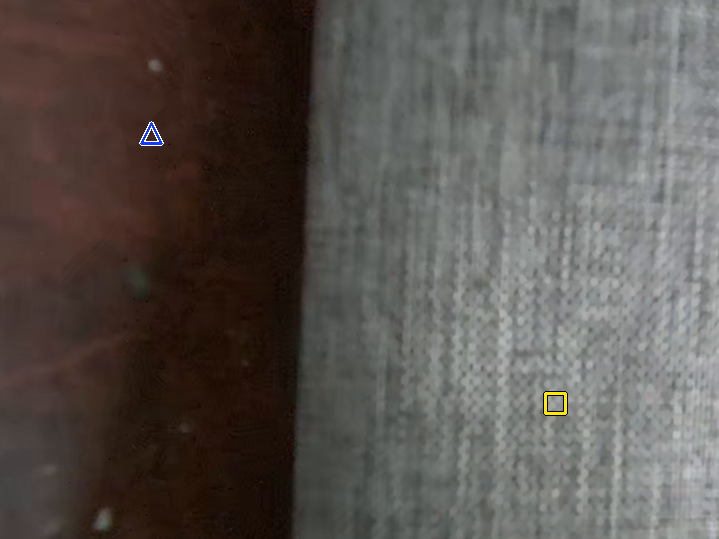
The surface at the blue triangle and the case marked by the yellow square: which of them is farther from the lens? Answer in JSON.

{"value": "surface at the blue triangle"}

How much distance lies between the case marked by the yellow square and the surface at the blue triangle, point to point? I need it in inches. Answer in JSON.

{"value_in": 2.2}

